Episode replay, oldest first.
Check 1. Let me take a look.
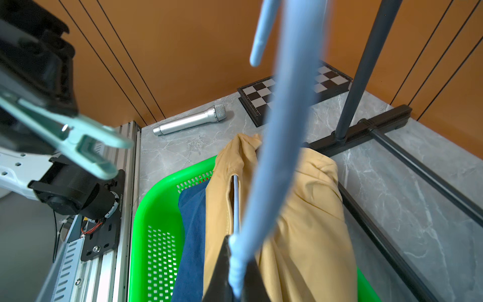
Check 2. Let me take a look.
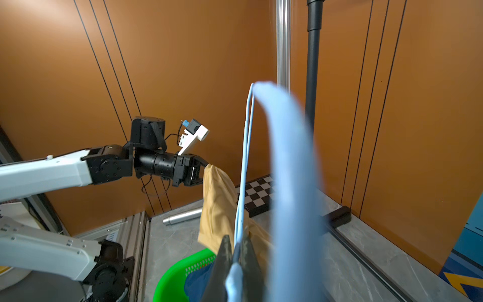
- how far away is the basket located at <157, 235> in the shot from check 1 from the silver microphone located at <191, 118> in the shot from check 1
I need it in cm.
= 32.3
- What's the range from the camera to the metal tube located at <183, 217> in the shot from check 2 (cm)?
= 66.4
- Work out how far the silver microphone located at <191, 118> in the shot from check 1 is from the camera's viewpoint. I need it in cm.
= 52.1
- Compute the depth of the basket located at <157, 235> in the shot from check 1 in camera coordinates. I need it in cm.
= 28.4
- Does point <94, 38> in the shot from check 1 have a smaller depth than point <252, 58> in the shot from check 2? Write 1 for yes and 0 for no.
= 1
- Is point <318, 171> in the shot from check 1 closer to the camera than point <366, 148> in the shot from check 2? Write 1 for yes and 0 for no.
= 1
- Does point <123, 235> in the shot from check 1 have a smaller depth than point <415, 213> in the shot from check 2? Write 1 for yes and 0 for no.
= 1
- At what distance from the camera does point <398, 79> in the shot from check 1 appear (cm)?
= 43.7
